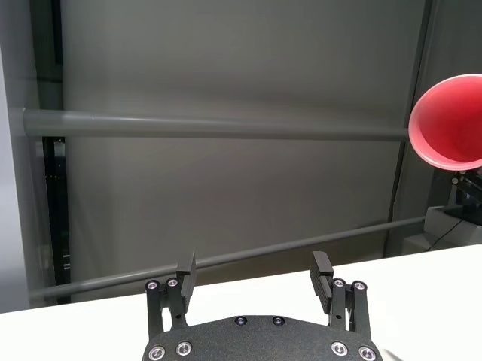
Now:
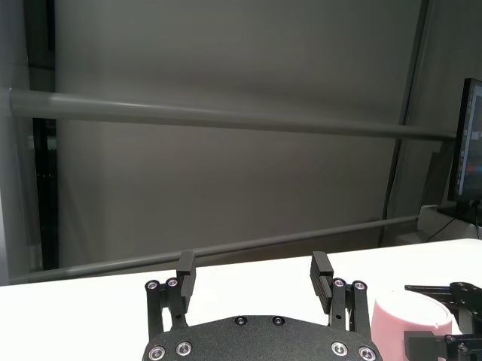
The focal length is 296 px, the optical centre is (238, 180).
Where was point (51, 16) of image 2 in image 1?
[58, 31]
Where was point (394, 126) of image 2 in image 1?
[398, 129]
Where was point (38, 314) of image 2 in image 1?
[61, 338]
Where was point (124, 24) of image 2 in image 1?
[130, 36]
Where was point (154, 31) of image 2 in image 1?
[159, 42]
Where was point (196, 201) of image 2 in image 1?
[203, 209]
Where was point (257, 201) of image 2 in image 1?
[263, 207]
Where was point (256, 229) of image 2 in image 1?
[263, 235]
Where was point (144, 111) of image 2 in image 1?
[153, 125]
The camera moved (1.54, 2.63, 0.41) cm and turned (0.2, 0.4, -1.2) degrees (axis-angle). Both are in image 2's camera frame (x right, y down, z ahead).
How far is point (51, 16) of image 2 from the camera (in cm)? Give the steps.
Match in image 1: (58, 31)
Lens distortion: small
With the camera's turn undone = (58, 31) rotated by (-0.2, -0.4, 1.2) degrees = (59, 28)
Shift in y = 28 - 16 = 12 px
Pixels from centre = 28 - 180 = -152 px
Depth = (focal length · move down - pixels from centre · move ahead) / shift = (296 · 2.63 - (-152) · 0.41) / 12 = (778.48 - (-62.32)) / 12 = 840.8 / 12 = 70.1 cm
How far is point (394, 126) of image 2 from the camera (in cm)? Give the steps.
Match in image 1: (398, 129)
Lens distortion: small
With the camera's turn undone = (398, 129) rotated by (-0.2, -0.4, 1.2) degrees = (396, 134)
Shift in y = 134 - 126 = 8 px, too small to triangulate
Estimated depth ≈ 96.0 cm
